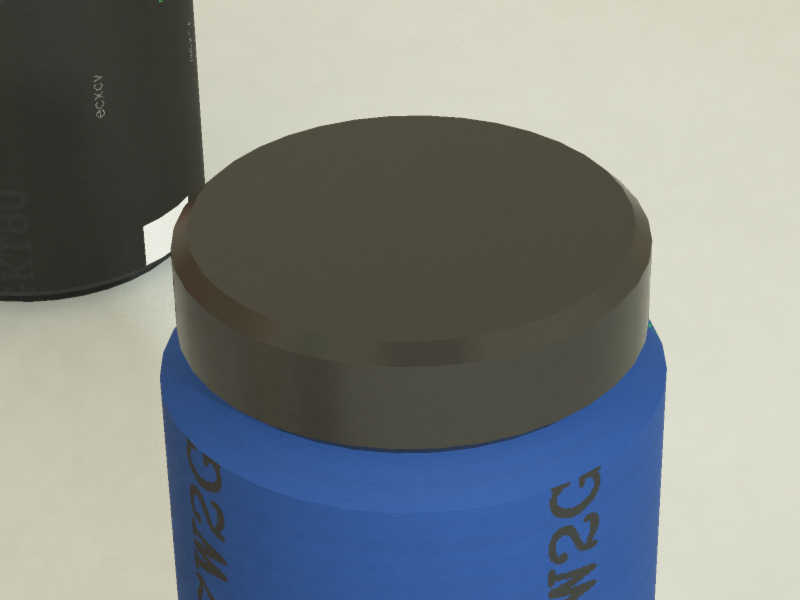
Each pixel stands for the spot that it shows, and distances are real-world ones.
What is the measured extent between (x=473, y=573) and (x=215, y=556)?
0.107ft

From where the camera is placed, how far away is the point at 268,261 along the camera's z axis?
0.279 meters

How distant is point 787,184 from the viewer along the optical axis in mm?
566

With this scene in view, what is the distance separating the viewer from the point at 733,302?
1.714ft

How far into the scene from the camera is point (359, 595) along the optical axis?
27.8 centimetres

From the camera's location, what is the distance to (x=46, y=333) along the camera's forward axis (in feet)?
1.693

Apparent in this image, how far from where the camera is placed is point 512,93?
0.607 metres

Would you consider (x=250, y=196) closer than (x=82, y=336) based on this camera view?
Yes

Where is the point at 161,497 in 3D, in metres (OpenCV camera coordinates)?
(-0.046, 0.038, 0.466)

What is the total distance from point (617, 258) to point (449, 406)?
28 millimetres

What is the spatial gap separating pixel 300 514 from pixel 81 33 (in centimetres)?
23.8

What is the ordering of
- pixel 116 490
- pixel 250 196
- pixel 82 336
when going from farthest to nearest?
pixel 82 336
pixel 116 490
pixel 250 196

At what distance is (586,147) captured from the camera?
1.912 feet

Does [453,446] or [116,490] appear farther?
[116,490]

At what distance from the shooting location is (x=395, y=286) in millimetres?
274

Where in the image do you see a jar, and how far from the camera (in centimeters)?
(413,371), 26.4 centimeters

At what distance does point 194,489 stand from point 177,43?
0.796 ft

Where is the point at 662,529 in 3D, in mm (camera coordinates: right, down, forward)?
(49, 43, 455)
